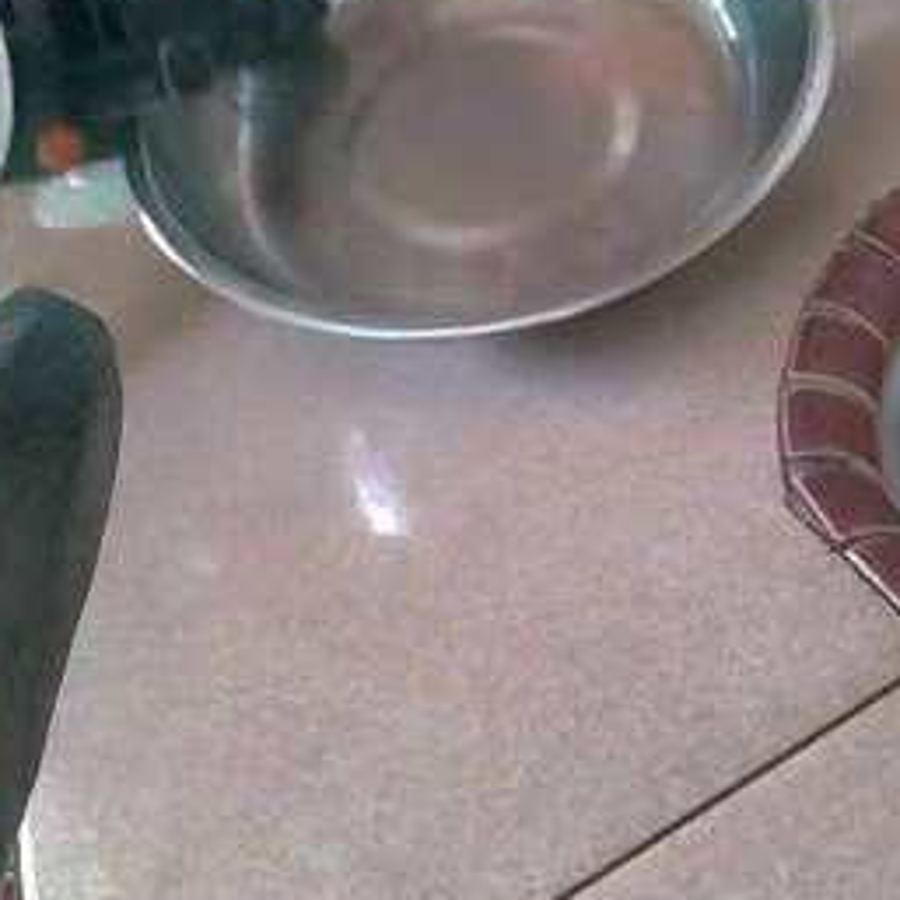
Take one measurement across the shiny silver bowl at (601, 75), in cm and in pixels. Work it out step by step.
Real span ≈ 15.0 cm
Endpoints: (186, 103), (832, 60)
Apparent span = √((832 - 186)² + (103 - 60)²) = 647 px
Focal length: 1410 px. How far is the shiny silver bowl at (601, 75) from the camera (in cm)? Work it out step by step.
Distance from the camera = focal length · real span / apparent span = 1410 · 15.0 / 647 = 32.7 cm
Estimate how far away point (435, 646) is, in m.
0.242
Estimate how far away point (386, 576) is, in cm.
26.3
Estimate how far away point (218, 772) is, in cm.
24.0
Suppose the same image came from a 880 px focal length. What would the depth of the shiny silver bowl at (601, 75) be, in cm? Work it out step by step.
Distance from the camera = focal length · real span / apparent span = 880 · 15.0 / 647 = 20.4 cm
